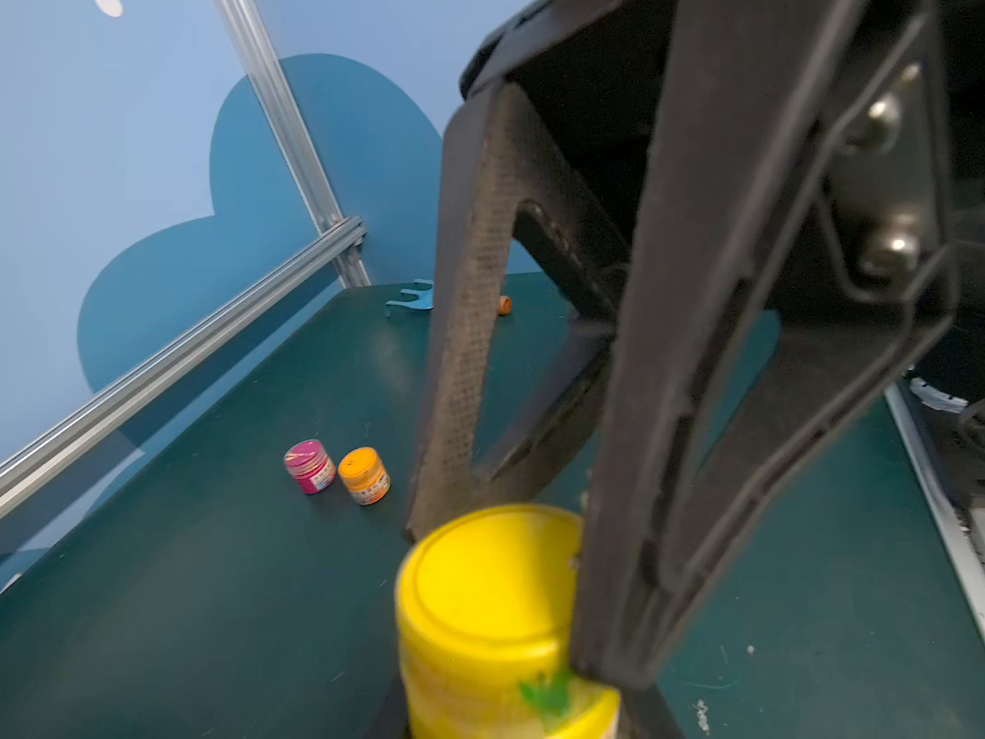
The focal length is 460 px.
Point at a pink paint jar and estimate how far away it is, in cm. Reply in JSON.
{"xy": [308, 462], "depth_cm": 39.3}
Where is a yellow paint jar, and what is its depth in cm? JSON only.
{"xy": [363, 473], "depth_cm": 36.6}
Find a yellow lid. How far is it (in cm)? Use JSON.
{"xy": [487, 579], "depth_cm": 6.7}
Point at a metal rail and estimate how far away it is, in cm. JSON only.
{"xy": [15, 488], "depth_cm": 39.2}
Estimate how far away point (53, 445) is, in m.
0.416
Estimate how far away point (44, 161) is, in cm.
43.5
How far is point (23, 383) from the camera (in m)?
0.427
